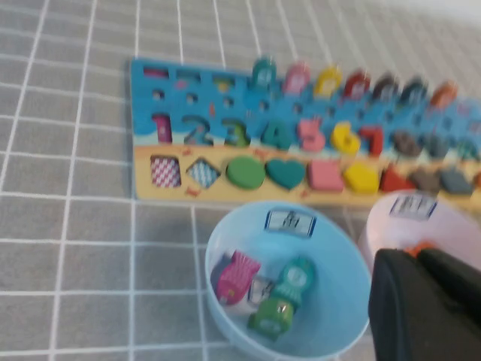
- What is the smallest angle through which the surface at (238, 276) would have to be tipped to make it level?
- 4 degrees
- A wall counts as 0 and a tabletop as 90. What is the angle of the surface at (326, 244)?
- 15 degrees
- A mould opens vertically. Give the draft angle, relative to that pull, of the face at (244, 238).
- 19 degrees
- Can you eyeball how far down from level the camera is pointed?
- 48 degrees
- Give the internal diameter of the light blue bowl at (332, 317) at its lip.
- 11.1 cm
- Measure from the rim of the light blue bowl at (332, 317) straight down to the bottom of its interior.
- 4.5 cm
